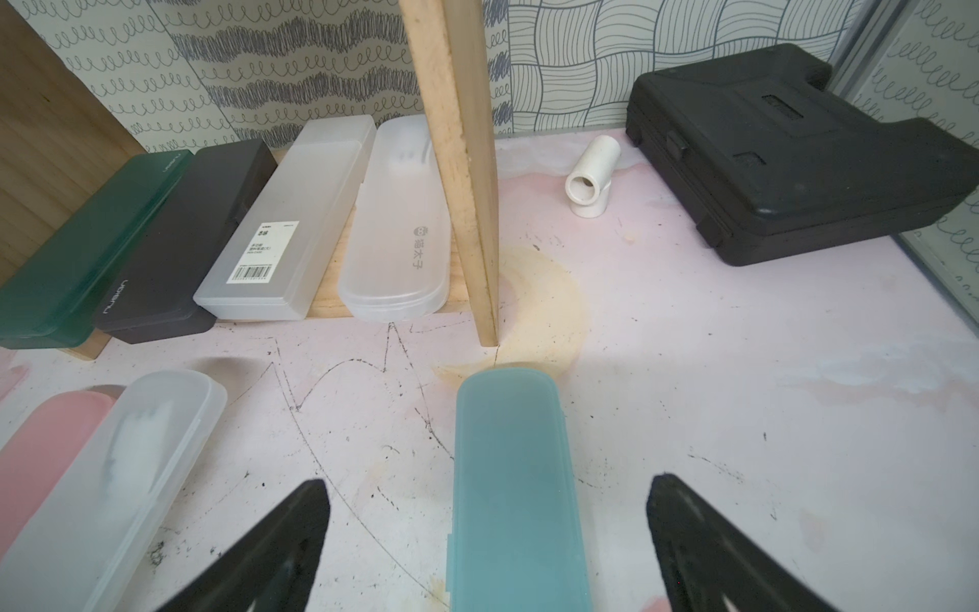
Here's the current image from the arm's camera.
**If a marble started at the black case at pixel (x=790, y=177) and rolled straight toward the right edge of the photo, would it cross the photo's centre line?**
no

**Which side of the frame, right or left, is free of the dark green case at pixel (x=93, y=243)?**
right

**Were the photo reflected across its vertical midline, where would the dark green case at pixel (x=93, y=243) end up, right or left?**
right

